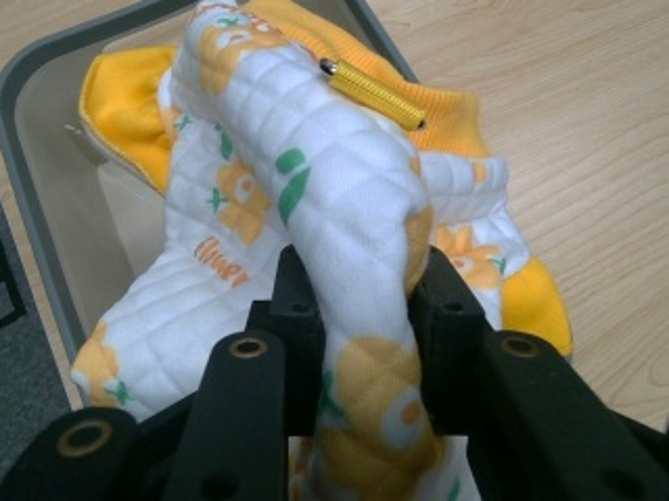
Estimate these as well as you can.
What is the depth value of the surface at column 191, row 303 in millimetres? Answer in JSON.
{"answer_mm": 113}
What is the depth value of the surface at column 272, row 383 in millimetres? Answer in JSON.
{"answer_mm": 63}
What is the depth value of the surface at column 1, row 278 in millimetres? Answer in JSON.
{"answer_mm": 903}
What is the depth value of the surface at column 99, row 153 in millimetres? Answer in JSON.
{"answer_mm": 294}
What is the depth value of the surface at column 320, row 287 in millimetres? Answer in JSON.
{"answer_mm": 80}
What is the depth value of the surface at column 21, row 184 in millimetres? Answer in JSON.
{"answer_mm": 205}
